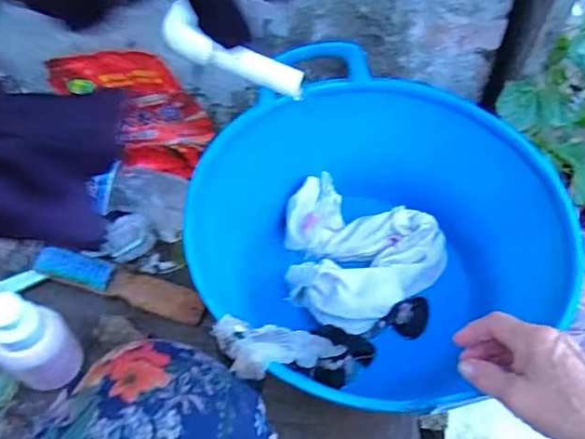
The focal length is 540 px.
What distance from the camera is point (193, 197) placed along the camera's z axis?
56.3cm

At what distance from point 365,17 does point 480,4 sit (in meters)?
0.129

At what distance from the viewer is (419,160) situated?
0.696m

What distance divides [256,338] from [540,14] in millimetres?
442

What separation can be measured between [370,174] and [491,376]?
1.294ft

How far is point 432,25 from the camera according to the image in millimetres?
617

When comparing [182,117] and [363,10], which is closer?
[363,10]

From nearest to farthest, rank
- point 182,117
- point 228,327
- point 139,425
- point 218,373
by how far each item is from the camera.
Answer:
1. point 139,425
2. point 218,373
3. point 228,327
4. point 182,117

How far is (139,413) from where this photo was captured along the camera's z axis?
0.244 metres

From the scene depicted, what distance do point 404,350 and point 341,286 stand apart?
11.0 centimetres

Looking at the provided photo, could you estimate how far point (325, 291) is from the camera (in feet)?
2.082

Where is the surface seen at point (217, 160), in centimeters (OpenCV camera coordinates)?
(-8.2, -6.5, 60.1)

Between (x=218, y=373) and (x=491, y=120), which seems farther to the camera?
(x=491, y=120)

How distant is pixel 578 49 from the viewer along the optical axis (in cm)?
56.1

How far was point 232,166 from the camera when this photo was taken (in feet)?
2.055

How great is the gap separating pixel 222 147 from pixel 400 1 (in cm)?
25.8

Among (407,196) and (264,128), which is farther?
(407,196)

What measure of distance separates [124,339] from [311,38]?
0.419m

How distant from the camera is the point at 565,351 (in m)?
0.351

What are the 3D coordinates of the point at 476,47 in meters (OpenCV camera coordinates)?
(0.217, -0.203, 0.628)

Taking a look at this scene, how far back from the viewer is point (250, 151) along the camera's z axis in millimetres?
644

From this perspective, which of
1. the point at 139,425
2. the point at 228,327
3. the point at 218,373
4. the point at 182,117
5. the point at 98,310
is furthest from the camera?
the point at 182,117

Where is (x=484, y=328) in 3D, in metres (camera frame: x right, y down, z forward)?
(0.144, 0.082, 0.399)
